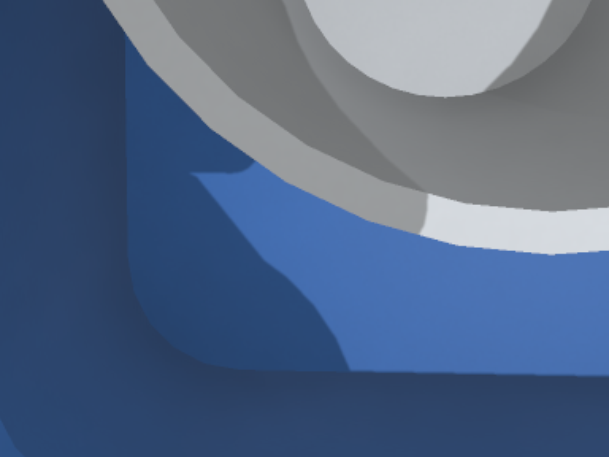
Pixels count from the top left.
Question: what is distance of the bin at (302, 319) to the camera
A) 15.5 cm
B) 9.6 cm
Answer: A)

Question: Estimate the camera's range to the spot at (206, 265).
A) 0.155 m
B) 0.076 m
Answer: A)

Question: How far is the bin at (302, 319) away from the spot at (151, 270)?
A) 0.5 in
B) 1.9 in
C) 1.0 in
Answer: C)

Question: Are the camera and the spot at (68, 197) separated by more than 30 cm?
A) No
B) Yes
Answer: A)

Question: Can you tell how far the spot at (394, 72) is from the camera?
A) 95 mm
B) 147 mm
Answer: B)

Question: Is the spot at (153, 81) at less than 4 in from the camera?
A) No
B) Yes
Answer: A)

